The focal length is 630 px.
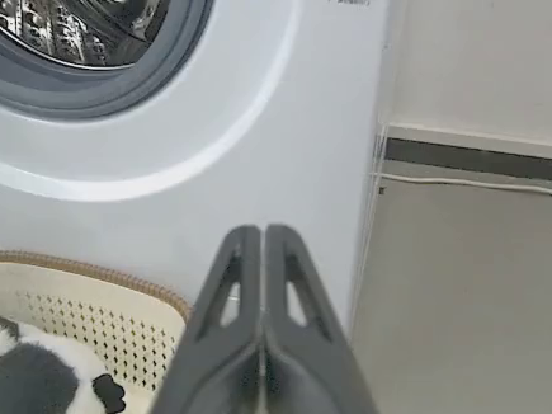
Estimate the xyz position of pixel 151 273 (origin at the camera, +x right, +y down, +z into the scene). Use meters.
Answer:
(-0.128, 0.067, 0.639)

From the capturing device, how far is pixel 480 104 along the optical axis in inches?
40.74

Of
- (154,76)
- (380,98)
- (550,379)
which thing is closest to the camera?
(380,98)

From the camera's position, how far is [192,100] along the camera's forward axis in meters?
0.533

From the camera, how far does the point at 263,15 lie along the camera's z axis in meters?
0.473

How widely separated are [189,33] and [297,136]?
11.9 cm

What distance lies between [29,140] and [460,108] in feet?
2.325

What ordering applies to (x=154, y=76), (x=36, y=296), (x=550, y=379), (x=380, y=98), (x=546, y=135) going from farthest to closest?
(x=546, y=135) → (x=550, y=379) → (x=36, y=296) → (x=154, y=76) → (x=380, y=98)

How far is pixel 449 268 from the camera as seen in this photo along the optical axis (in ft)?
2.974

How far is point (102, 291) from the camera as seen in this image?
65.3 centimetres

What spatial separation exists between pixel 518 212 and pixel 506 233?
0.060 meters

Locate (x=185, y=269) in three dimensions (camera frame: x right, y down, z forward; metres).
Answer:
(-0.090, 0.062, 0.622)

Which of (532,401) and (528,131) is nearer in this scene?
(532,401)

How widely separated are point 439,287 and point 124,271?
0.447 meters

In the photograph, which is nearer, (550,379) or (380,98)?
(380,98)

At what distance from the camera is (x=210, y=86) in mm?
519

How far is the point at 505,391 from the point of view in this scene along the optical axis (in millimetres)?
735

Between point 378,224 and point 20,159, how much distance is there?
56.2cm

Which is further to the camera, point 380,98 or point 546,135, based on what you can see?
point 546,135

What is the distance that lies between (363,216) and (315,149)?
0.250ft

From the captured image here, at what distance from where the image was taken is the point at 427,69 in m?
1.024

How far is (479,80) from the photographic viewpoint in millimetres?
1012

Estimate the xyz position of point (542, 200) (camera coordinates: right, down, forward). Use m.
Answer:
(0.437, -0.013, 1.048)
